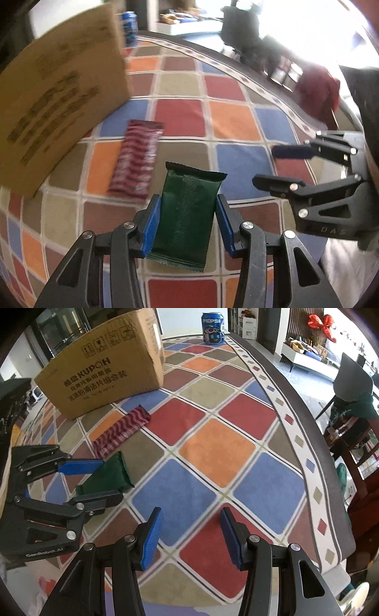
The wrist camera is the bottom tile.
### Which is nearer to us in this shot, the table at (213, 447) or pixel (207, 504)?
[A] the table at (213, 447)
[B] pixel (207, 504)
[B] pixel (207, 504)

### From the camera, how far is pixel (145, 430)?
[A] 18.2cm
[B] 4.9cm
[C] 9.4cm
[A] 18.2cm

### what is distance of pixel (225, 543) to the camera
[A] 3.4cm
[B] 11.6cm
[C] 6.3cm
[D] 1.9cm
[B] 11.6cm

### Tell me the distance from the camera to pixel (281, 508).
[A] 18.2cm
[B] 12.3cm
[B] 12.3cm

### distance camera pixel (271, 529)
[A] 11.7cm
[B] 17.6cm
[A] 11.7cm

